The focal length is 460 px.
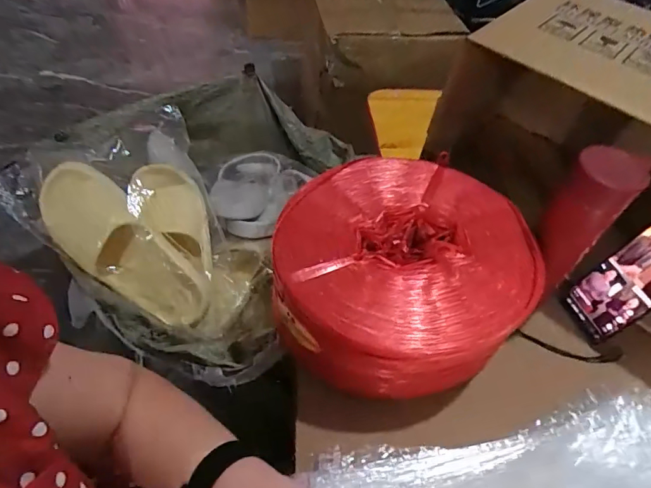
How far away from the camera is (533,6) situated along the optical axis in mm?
613

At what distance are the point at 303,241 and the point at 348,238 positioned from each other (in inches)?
1.88

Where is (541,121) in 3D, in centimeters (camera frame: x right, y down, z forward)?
(39.7, -22.6, 84.7)

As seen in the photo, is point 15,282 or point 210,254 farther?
point 210,254

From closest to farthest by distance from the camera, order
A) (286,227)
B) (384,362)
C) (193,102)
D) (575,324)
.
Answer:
(384,362), (286,227), (575,324), (193,102)

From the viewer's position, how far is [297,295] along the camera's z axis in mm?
452

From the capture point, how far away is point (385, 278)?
0.469 m

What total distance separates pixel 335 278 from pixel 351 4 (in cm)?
147.1

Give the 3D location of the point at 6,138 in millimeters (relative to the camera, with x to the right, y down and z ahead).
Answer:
(-1216, -401, 1751)

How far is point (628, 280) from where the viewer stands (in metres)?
0.550

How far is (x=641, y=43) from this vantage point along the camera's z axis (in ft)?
1.900

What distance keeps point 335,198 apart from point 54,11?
2.263 meters

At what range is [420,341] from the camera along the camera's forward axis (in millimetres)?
427

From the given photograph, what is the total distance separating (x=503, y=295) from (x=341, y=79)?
1251mm

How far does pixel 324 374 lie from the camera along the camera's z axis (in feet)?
1.663

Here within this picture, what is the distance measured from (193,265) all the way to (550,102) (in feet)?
2.185

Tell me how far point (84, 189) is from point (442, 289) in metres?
0.465

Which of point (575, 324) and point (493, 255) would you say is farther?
point (575, 324)

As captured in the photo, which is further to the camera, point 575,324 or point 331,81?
point 331,81

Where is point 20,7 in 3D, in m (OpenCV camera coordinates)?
(-1.411, -1.096, 2.129)

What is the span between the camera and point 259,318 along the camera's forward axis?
2.376ft

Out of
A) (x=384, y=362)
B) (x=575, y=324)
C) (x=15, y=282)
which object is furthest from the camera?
(x=575, y=324)

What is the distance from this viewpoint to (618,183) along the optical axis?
46.4cm
